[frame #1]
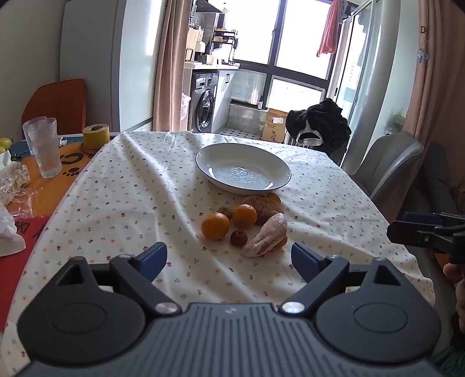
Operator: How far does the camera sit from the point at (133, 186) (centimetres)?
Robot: About 39.2 centimetres.
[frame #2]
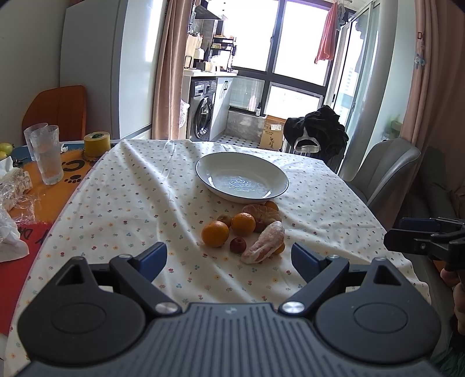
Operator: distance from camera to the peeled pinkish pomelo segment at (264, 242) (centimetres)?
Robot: About 31.0 centimetres.
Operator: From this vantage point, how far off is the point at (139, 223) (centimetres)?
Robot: About 33.8 centimetres.
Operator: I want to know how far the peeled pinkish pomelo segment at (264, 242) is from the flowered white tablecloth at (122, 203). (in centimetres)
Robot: About 26.8 centimetres.
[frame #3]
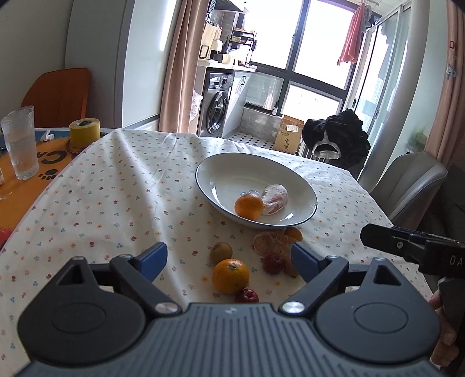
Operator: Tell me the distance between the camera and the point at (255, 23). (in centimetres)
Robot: About 220.9 centimetres.
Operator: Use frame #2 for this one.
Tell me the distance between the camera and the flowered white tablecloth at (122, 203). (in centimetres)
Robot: About 37.3 centimetres.
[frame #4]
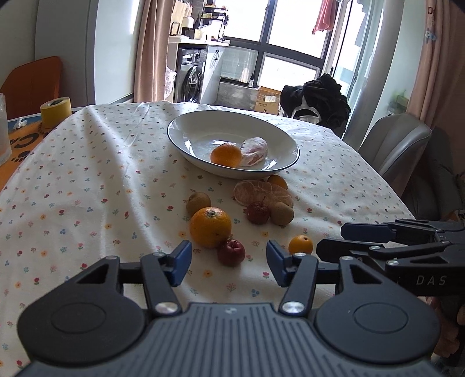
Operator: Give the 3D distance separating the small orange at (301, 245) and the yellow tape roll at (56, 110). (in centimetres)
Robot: About 52.7 centimetres.
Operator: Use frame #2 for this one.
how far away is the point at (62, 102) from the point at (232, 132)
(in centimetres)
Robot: About 245.8 centimetres.
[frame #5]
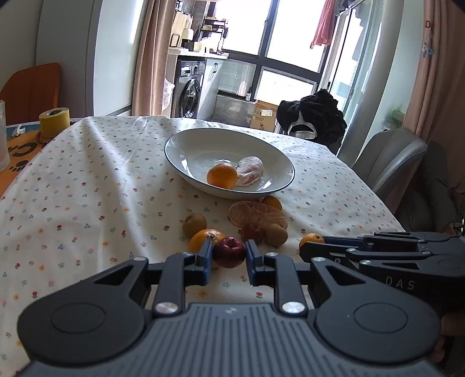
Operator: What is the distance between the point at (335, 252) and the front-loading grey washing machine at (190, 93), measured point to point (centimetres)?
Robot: About 196.0 centimetres.
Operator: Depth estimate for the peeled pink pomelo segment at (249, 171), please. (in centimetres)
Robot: About 32.9 centimetres.
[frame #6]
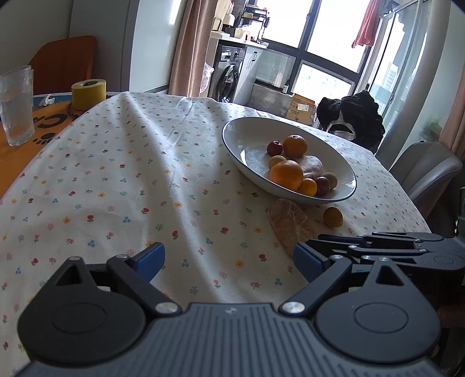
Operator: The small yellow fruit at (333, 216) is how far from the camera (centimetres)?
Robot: About 24.0 centimetres.
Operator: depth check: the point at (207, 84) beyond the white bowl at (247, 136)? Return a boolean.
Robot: True
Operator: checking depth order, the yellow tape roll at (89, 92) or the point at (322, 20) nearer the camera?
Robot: The yellow tape roll at (89, 92).
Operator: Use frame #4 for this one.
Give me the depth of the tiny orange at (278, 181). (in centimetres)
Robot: About 28.2 centimetres.
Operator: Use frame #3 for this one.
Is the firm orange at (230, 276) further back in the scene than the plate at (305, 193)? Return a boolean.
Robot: False
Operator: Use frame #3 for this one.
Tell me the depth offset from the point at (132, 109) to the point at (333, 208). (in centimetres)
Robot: About -52.3 centimetres.
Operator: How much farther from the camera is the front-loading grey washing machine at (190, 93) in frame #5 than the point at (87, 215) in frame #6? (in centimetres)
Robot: 162.6 centimetres.
